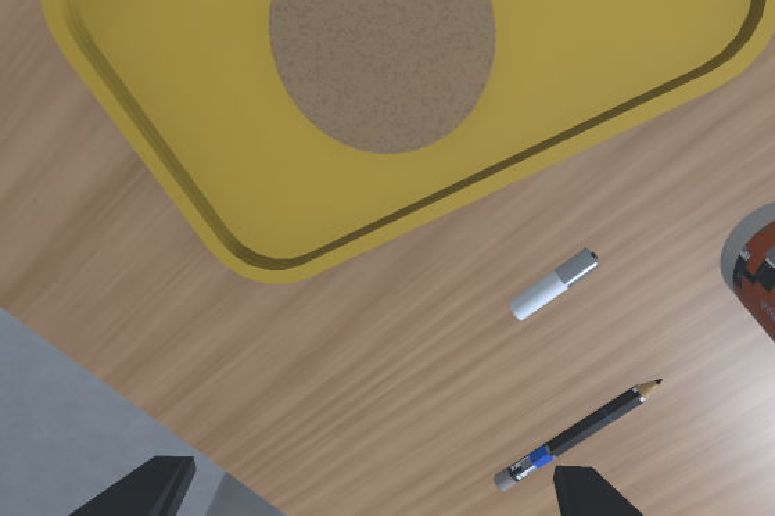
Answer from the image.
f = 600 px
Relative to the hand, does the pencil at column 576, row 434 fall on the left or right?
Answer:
For the pencil at column 576, row 434, it's right.
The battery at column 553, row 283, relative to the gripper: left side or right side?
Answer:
The answer is right.
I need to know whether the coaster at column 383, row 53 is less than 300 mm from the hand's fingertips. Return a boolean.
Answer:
true
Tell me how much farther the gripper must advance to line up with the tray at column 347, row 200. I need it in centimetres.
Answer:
Around 13.7 cm to go.
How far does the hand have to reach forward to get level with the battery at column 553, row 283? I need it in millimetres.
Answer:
126 mm.
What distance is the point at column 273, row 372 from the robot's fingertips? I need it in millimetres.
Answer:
172 mm from the fingertips.
